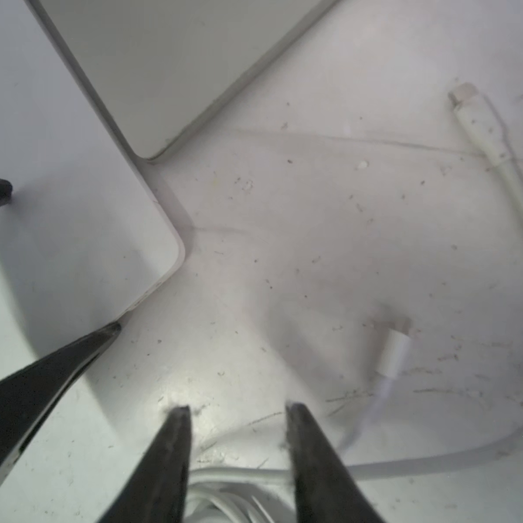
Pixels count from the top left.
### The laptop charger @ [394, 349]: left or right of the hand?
right

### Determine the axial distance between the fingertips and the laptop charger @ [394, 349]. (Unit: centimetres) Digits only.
3.3

